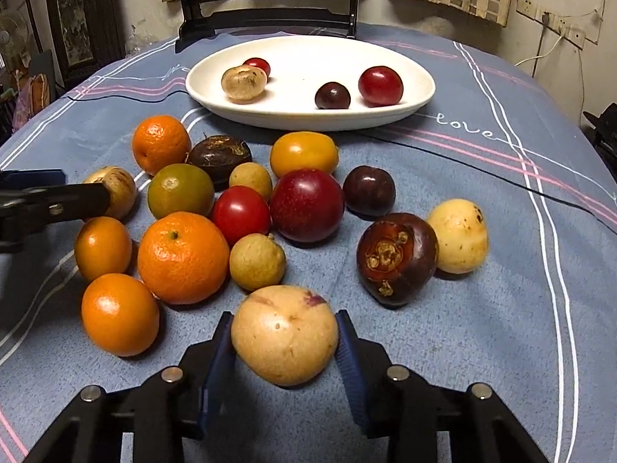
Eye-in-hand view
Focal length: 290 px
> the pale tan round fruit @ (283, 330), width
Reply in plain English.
Something like 3.9 centimetres.
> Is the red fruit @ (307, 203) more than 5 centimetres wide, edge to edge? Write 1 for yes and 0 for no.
0
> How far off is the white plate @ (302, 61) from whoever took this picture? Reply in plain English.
Close to 31.9 centimetres.
